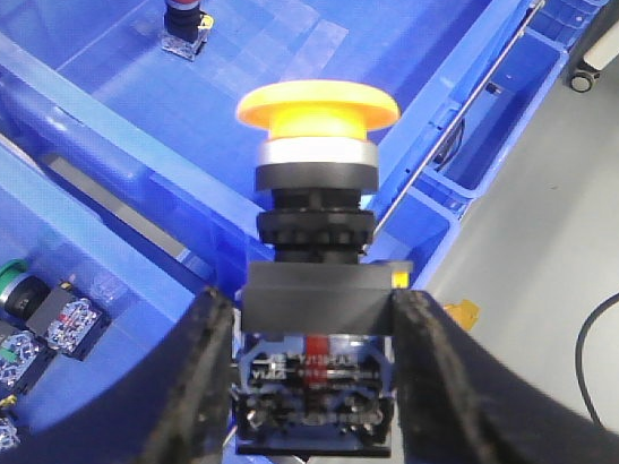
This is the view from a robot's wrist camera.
Answer this for the image: the point at x=277, y=285 closer to the camera than the point at x=91, y=431? (Y/N)

N.

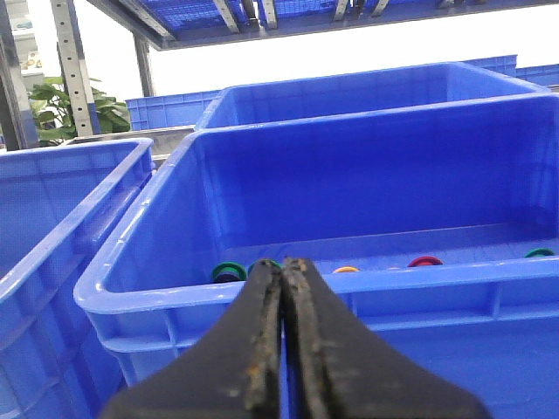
Answer this for the image: the point at x=511, y=125 closer to the camera than the point at x=12, y=106? (Y/N)

Y.

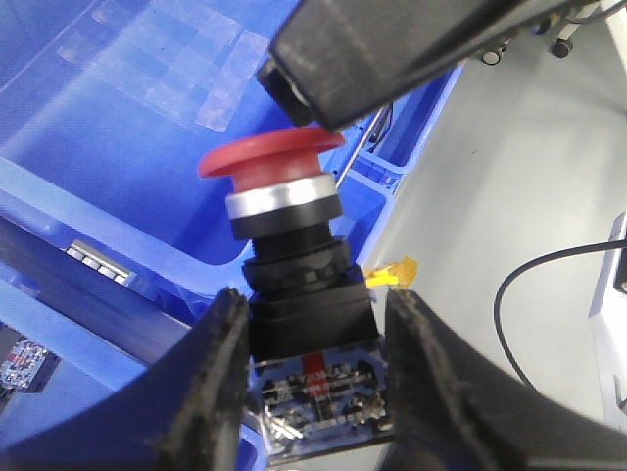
Answer this for the image: the point at x=214, y=285 closer to the camera than the point at x=324, y=26? (Y/N)

N.

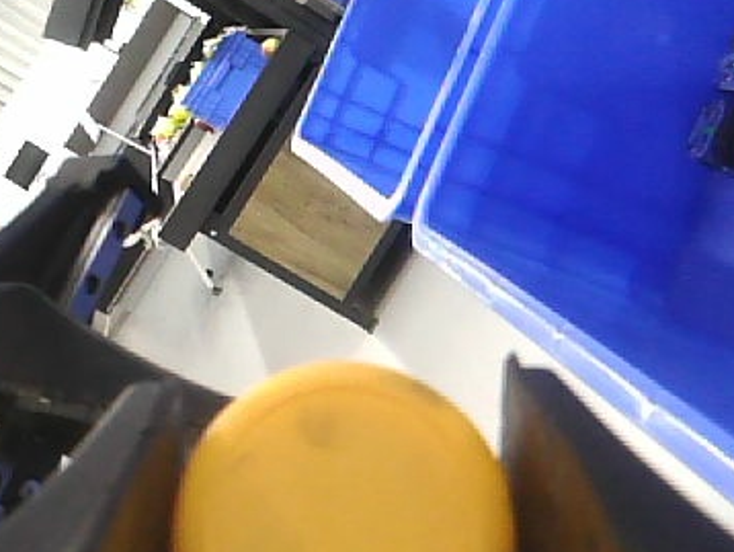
Answer this for the image: the point at x=158, y=495 closer to the camera than the point at x=638, y=218? (Y/N)

Y.

